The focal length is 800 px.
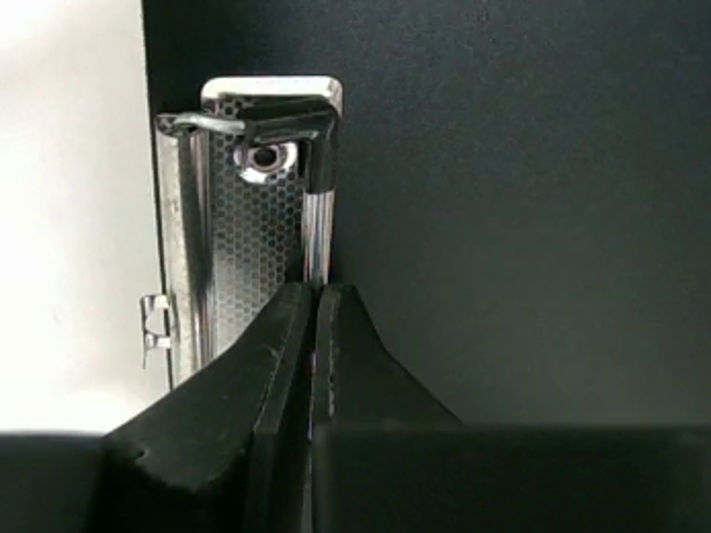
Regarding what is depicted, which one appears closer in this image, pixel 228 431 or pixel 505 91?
pixel 228 431

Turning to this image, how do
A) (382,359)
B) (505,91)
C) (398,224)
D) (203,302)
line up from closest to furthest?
(382,359)
(203,302)
(505,91)
(398,224)

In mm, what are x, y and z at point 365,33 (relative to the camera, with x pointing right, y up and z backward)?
(2, 56, -189)

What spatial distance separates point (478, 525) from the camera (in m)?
0.03

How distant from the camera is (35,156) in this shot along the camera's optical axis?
0.751ft

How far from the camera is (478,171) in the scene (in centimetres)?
20.5

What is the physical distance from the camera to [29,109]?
0.724 ft

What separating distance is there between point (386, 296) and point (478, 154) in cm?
4.9

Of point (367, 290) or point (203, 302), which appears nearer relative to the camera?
point (203, 302)

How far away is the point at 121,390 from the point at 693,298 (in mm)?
184

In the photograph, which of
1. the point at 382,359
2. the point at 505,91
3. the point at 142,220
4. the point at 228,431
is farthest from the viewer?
the point at 142,220

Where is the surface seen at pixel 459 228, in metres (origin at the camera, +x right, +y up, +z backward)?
(0.028, 0.010, -0.214)

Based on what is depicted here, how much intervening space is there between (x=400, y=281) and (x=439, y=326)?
0.02 m

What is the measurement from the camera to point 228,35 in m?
0.19

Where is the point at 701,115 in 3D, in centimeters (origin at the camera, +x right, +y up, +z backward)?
(8.4, 3.7, -19.3)

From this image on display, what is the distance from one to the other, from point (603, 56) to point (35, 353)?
20.2 centimetres

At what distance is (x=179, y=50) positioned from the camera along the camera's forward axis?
199mm

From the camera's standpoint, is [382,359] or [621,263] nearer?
[382,359]

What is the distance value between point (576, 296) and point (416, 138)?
2.51 inches

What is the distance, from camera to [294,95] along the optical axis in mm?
125

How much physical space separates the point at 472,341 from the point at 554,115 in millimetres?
70

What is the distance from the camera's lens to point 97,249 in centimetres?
24.4

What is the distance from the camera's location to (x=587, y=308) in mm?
223
